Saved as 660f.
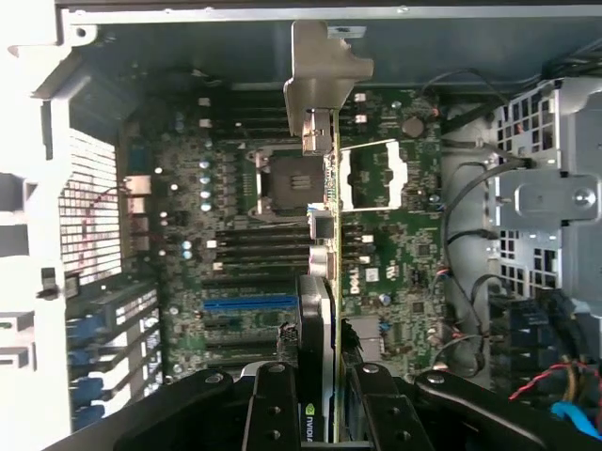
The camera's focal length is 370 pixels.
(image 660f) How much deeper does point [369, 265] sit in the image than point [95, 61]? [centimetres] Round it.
14
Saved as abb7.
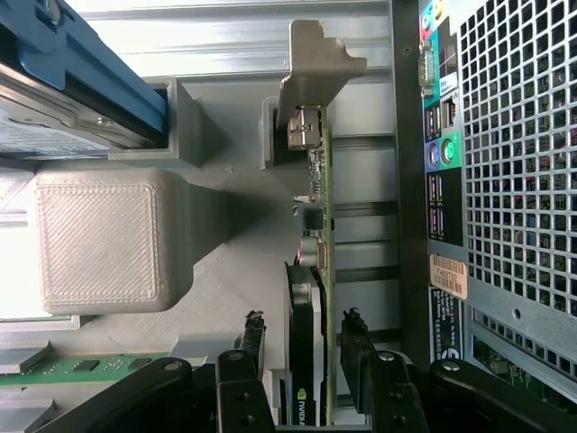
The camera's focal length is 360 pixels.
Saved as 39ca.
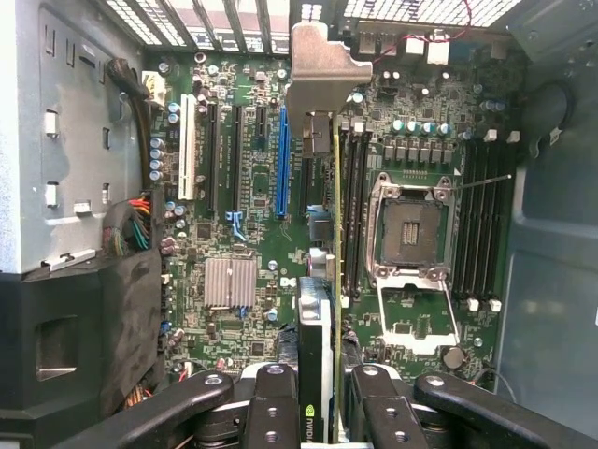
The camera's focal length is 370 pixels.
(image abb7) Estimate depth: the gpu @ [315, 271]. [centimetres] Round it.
14
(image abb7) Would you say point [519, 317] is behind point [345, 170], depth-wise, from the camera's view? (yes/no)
No.
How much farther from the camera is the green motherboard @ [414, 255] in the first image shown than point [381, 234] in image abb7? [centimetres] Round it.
16
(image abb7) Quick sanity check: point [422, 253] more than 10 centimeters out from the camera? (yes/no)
Yes.
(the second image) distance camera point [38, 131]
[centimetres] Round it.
13
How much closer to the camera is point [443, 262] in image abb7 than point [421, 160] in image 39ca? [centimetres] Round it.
14
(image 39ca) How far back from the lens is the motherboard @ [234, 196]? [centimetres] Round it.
32
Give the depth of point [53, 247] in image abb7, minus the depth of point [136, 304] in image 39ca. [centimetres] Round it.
-19
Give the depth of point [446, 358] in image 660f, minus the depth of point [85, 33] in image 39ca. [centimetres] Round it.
15
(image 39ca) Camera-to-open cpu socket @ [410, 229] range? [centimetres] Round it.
33
